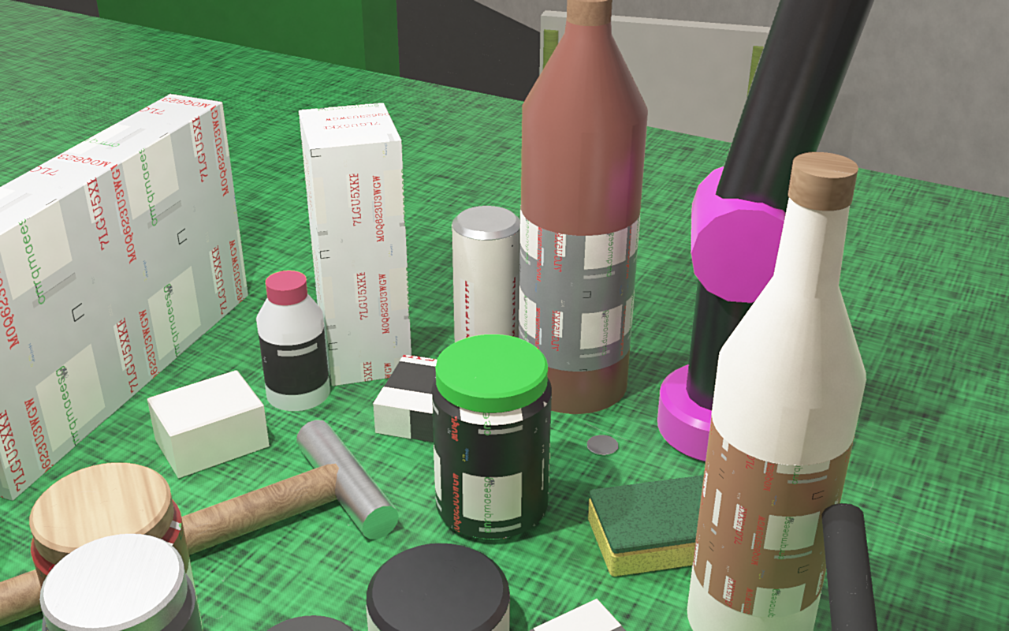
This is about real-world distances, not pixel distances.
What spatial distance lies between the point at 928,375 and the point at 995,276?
0.666ft

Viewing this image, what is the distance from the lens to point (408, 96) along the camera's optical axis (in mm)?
1453

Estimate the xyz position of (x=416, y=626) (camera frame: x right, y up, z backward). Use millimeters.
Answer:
(-50, -176, -629)

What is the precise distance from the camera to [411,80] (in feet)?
4.94

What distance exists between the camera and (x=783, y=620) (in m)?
0.63

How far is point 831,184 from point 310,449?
1.407 ft

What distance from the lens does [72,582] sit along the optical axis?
1.673 ft

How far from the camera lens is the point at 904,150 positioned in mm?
3229

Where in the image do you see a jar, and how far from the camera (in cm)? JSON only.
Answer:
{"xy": [491, 435], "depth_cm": 68.8}

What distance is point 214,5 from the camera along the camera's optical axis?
6.165ft

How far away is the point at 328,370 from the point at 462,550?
0.28 meters

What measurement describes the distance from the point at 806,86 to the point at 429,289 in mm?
448

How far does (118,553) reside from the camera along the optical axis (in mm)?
526

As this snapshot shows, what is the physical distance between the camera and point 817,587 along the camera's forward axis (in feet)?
2.08

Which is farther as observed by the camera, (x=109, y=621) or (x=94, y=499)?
(x=94, y=499)

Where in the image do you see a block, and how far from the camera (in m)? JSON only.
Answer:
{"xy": [208, 423], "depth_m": 0.784}

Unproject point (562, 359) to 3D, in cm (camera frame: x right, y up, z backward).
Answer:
(4.4, -3.3, -83.6)

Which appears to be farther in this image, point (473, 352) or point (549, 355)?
point (549, 355)

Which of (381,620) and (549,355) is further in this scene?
(549,355)
